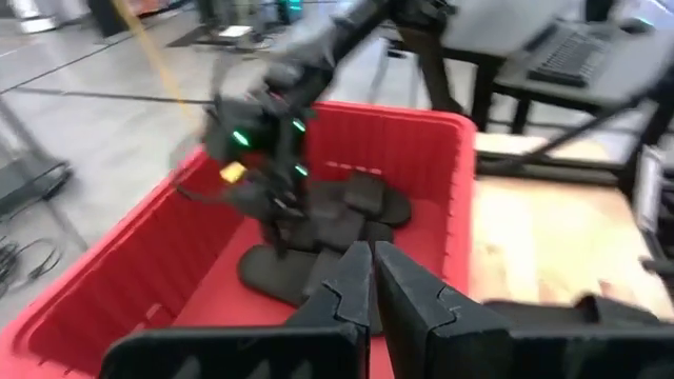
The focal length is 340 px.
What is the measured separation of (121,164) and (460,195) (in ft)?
8.926

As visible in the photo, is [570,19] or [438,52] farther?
[570,19]

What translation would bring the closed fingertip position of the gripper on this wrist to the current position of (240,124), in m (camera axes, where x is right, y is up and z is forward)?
(-0.122, 0.096, 0.275)

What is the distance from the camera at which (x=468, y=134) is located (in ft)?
1.868

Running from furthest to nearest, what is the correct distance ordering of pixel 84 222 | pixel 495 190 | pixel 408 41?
pixel 84 222 > pixel 495 190 > pixel 408 41

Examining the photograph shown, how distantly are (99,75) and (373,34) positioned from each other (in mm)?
4762

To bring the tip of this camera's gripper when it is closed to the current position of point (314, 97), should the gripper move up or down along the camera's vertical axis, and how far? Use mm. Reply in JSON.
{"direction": "up", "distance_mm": 140}

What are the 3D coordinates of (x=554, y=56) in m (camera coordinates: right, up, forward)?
(0.655, 0.417, 1.029)

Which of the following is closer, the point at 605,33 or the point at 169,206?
the point at 169,206

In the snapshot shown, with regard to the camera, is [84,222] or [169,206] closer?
[169,206]

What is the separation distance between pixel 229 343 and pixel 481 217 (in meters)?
0.726

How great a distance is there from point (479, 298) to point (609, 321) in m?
0.171

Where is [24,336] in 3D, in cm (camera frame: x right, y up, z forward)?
(-30.8, -14.0, 33.1)

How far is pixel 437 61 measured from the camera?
23.11 inches

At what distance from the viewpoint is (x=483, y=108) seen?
1.100 meters

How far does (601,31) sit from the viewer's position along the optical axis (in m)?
1.149

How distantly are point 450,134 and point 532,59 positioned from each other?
2.121ft

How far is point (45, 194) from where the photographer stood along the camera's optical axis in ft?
7.346

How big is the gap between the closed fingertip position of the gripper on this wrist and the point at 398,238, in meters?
0.557

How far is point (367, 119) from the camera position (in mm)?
653

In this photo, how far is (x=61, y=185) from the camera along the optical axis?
92.91 inches

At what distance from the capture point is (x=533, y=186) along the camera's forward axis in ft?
2.448

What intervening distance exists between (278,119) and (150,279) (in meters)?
0.289

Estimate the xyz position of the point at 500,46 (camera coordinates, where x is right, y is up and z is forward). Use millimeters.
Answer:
(480, 436, 1009)

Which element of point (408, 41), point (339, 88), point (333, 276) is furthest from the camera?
point (339, 88)

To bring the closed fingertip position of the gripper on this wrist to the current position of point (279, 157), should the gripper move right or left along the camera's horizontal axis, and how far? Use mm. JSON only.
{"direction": "left", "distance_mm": 86}

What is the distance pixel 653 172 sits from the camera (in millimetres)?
638
